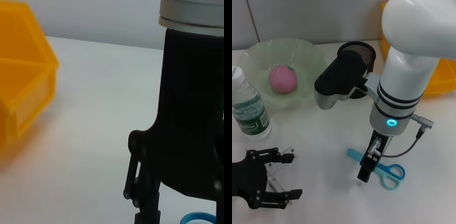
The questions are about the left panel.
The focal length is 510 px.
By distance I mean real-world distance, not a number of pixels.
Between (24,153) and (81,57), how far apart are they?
1.052ft

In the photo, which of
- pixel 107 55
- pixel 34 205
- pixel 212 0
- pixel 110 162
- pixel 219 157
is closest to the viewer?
pixel 212 0

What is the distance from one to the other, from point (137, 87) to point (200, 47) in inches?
16.53

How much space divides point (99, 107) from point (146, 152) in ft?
0.993

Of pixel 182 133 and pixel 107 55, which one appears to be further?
pixel 107 55

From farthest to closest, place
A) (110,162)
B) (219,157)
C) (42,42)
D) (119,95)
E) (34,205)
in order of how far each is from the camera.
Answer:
(119,95)
(42,42)
(110,162)
(34,205)
(219,157)

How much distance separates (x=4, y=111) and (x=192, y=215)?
6.87 inches

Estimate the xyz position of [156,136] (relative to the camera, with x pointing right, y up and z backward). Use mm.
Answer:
(26, -15, -293)

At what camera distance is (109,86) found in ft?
2.204

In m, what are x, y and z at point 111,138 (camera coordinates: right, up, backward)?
(-0.001, -0.028, -0.527)

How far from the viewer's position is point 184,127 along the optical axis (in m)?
0.277

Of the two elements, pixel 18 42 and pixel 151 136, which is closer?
pixel 151 136

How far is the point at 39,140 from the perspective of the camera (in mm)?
514

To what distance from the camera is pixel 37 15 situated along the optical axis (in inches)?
35.19

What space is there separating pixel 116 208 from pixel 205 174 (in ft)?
0.487

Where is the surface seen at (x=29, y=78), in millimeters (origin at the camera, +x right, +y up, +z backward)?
(-88, 35, -544)

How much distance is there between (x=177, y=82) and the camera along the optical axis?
0.889ft

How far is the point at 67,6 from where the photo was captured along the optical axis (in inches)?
34.53

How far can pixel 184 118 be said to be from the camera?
27.6 centimetres

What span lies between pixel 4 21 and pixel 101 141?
0.159m

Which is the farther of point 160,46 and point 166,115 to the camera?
point 160,46

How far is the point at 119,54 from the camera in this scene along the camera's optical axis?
807 millimetres

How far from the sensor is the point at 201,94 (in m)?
0.265
